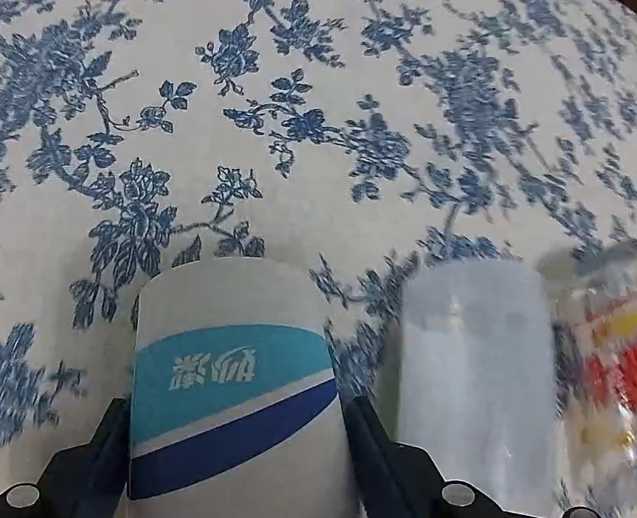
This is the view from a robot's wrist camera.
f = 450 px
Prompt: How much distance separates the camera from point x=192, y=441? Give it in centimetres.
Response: 8.6

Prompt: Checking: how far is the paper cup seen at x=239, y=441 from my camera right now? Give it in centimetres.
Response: 8.7

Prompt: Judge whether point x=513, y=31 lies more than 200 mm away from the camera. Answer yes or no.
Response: yes

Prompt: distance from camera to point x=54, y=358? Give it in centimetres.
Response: 13.8

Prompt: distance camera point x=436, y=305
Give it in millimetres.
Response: 139

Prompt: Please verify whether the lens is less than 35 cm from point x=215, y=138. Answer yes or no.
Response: yes

